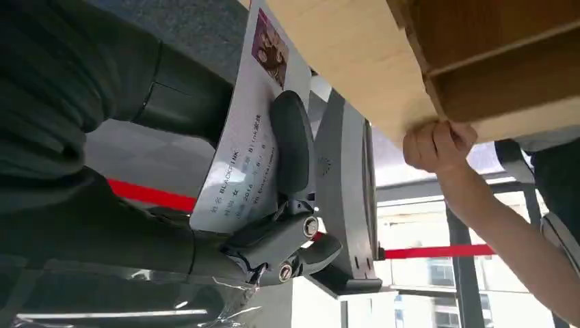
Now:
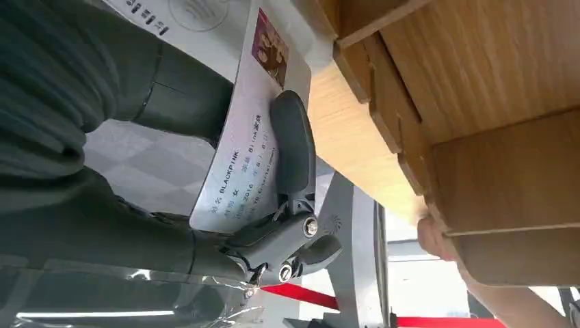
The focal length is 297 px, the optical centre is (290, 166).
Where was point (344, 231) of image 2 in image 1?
[333, 175]
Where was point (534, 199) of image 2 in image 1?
[511, 20]
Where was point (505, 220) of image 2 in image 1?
[483, 45]
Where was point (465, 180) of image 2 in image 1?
[447, 21]
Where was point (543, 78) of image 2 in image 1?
out of view
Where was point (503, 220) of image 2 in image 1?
[481, 45]
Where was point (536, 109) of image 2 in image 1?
out of view
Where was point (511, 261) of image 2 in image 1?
[487, 96]
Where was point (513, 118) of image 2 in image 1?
out of view
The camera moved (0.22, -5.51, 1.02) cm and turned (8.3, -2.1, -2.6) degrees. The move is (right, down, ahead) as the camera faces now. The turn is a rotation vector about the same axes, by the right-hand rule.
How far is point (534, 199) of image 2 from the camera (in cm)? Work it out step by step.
In image 1: (511, 20)
Lens distortion: small
Corrected for the turn = (511, 20) rotated by (-8.3, 2.1, 2.6) degrees = (521, 77)
Parallax in y = 77 - 199 = -122 px
Pixels from centre = 77 - 166 = -89 px
Depth = (focal length * move down - pixels from centre * move ahead) / parallax = (297 * (-5.51) - (-89) * 1.02) / (-122) = (-1636.47 - (-90.78)) / (-122) = -1545.69 / (-122) = 12.7 cm
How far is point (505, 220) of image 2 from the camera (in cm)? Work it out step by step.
In image 1: (483, 45)
Lens distortion: small
Corrected for the turn = (483, 45) rotated by (-8.3, 2.1, 2.6) degrees = (494, 99)
Parallax in y = 99 - 220 = -121 px
Pixels from centre = 99 - 166 = -67 px
Depth = (focal length * move down - pixels from centre * move ahead) / parallax = (297 * (-5.51) - (-67) * 1.02) / (-121) = (-1636.47 - (-68.34)) / (-121) = -1568.13 / (-121) = 13.0 cm
